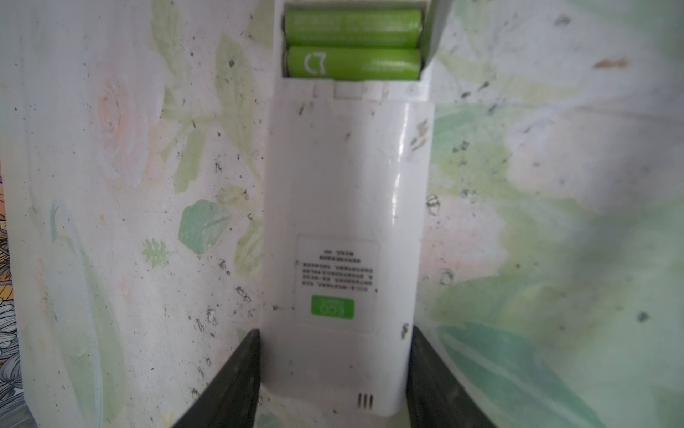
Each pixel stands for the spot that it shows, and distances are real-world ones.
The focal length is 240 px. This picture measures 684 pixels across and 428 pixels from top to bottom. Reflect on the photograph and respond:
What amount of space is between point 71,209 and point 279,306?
297 mm

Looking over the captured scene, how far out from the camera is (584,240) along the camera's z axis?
0.235ft

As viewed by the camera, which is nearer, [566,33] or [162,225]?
[566,33]

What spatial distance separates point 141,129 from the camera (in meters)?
0.171

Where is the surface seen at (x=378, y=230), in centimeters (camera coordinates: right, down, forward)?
(1.5, 0.7, 7.7)

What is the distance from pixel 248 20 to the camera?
0.389 ft

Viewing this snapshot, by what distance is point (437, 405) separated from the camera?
0.066m

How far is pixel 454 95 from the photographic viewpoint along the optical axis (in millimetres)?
83

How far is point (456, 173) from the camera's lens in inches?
3.34

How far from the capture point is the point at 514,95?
0.247 feet

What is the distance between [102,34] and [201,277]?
189 millimetres

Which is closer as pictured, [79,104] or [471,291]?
[471,291]

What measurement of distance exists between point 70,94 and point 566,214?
35.7 cm

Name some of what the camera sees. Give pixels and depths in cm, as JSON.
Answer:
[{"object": "white remote control", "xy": [341, 208], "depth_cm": 7.8}]

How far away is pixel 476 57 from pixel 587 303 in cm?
7.9

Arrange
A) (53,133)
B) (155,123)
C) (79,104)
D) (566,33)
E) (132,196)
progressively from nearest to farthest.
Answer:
(566,33) → (155,123) → (132,196) → (79,104) → (53,133)

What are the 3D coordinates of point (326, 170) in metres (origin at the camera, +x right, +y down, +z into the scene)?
(-0.002, -0.011, 0.078)

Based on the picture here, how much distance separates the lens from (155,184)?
17.1 centimetres
